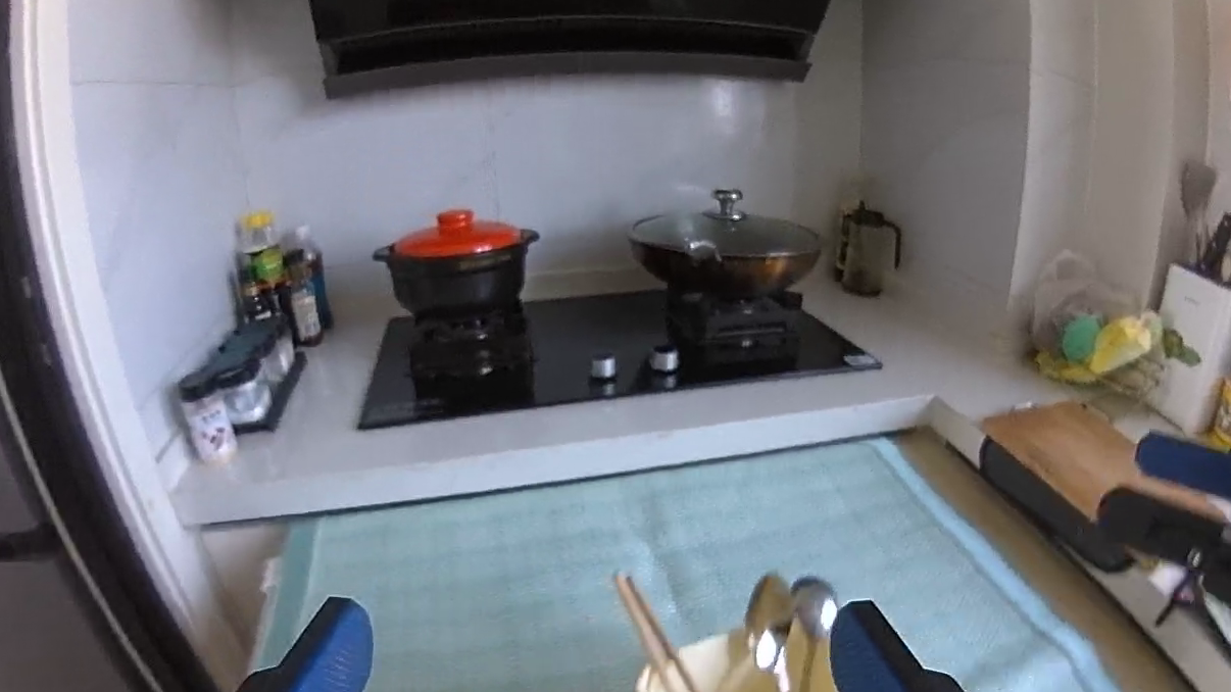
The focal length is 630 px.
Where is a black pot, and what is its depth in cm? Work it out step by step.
Pixel: (429, 286)
Edges: (392, 284), (525, 268)
Span in pixels = sqrt((525 - 392)^2 + (284 - 268)^2) = 134 px
Real span: about 19.6 cm
Distance from the camera = focal length * real span / span in pixels = 630 * 19.6 / 134 = 92.1 cm
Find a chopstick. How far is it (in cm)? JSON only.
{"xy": [650, 632], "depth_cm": 36.5}
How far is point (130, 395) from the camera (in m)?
0.57
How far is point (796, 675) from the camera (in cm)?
38.8
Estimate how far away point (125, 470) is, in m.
0.56
